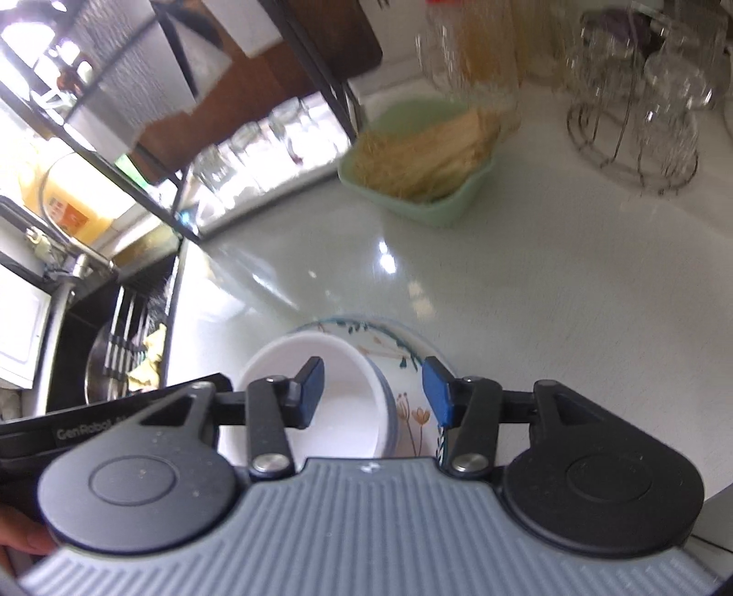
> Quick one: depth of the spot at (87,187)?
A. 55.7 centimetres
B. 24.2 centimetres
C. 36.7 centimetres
A
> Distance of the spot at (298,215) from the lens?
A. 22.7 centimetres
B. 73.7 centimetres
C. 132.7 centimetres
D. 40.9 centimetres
D
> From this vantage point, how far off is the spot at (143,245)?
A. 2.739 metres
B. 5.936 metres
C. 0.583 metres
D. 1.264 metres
C
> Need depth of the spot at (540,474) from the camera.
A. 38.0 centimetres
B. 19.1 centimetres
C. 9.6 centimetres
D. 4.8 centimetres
D
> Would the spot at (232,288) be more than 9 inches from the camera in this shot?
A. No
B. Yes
B
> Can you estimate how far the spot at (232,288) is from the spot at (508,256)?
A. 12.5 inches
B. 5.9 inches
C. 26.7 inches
A
